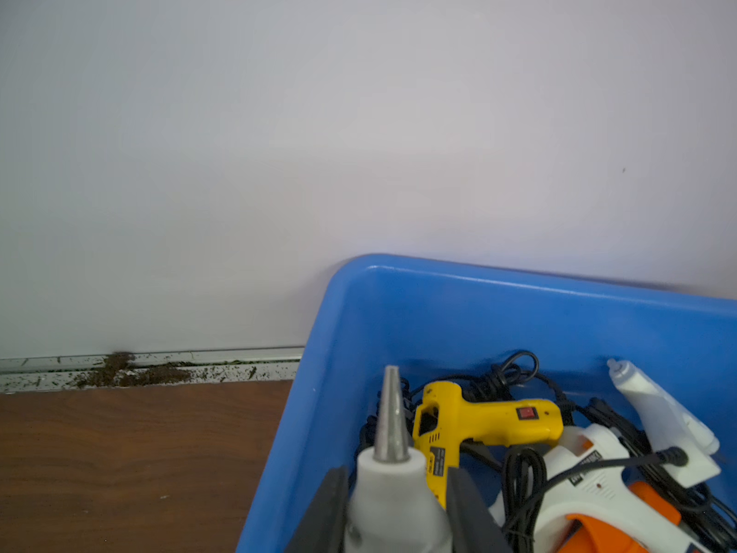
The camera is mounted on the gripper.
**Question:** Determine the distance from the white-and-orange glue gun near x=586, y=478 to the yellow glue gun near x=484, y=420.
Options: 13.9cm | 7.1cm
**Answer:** 7.1cm

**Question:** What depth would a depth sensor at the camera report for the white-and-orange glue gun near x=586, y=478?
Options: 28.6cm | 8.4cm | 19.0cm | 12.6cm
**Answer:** 19.0cm

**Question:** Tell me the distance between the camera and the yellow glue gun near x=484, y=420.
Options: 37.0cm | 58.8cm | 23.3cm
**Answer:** 23.3cm

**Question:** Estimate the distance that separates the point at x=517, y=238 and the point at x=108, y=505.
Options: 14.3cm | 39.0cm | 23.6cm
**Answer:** 39.0cm

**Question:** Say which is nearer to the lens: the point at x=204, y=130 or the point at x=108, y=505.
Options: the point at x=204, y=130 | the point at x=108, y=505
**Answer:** the point at x=204, y=130

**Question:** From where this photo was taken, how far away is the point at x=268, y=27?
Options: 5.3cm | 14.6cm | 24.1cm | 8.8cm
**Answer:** 14.6cm

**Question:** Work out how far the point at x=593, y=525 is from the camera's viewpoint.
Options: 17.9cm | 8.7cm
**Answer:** 17.9cm

